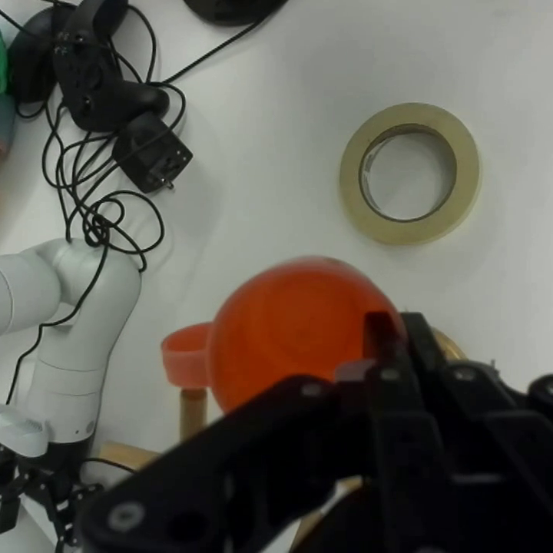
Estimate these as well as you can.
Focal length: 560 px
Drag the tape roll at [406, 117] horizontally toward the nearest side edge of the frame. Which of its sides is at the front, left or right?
Right.
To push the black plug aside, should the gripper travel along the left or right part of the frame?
Left.
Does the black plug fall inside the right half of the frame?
No.
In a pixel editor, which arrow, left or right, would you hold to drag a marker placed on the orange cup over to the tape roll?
Right.
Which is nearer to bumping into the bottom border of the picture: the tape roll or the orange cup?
The orange cup.
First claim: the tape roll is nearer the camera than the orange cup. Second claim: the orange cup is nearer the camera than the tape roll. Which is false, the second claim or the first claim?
The first claim.
